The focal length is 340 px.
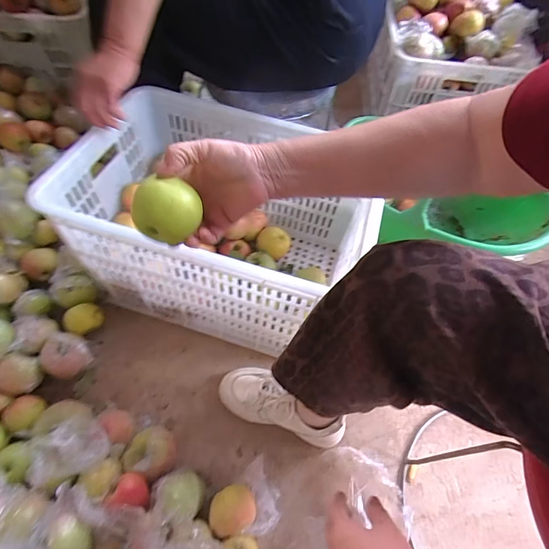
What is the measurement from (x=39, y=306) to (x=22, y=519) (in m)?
0.365

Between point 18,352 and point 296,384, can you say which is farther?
point 18,352

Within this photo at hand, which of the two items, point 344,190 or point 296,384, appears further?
point 296,384

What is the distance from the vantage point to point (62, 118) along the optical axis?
90.5 cm

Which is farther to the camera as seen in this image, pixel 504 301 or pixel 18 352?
pixel 18 352

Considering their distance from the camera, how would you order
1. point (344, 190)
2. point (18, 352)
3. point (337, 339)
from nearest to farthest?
1. point (344, 190)
2. point (337, 339)
3. point (18, 352)

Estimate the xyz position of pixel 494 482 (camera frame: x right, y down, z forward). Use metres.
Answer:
(0.395, 0.373, 0.609)

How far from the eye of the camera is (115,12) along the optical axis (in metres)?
0.516

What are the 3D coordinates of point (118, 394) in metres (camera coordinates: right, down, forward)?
(-0.298, 0.230, 0.649)

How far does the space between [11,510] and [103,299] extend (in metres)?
0.374

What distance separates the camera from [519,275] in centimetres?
29.8

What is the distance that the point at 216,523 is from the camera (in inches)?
20.09

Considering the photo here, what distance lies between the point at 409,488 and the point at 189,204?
2.023ft

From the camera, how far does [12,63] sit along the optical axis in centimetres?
89.8

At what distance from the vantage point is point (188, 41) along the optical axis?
23.62 inches

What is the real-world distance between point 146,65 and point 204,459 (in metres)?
0.742

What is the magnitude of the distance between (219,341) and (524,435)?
534 mm

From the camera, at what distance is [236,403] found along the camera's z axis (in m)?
0.613

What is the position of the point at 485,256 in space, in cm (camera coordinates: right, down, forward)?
(19.6, -1.7, 31.6)

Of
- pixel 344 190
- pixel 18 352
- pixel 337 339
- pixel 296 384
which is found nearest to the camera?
pixel 344 190

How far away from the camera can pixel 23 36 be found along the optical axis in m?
0.819

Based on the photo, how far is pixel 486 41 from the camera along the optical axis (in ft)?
2.780

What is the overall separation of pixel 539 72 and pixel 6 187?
2.924 feet
